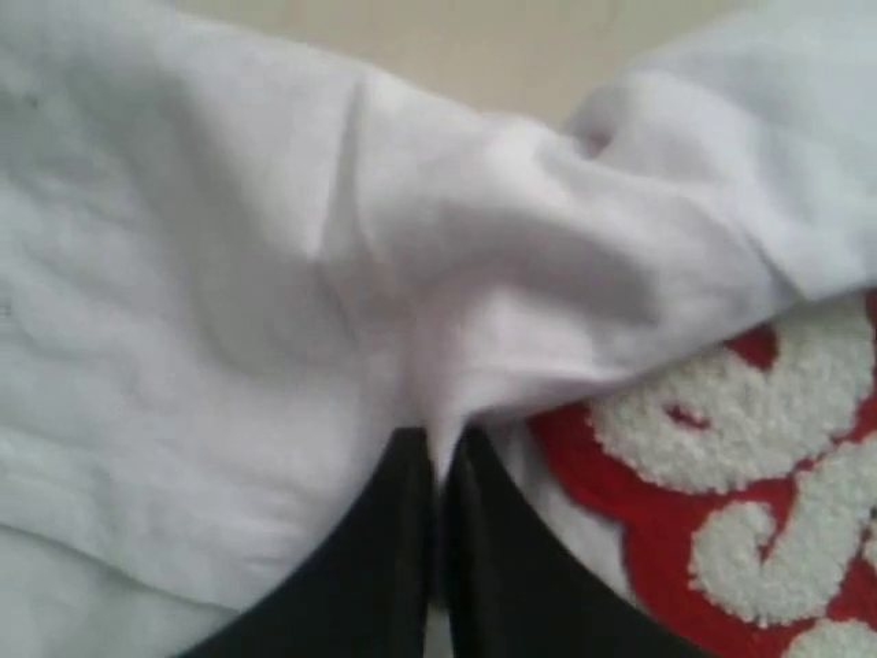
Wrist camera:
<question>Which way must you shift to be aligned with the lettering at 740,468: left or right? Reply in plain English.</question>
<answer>Measured against the claw, the lettering at 740,468 lies right.</answer>
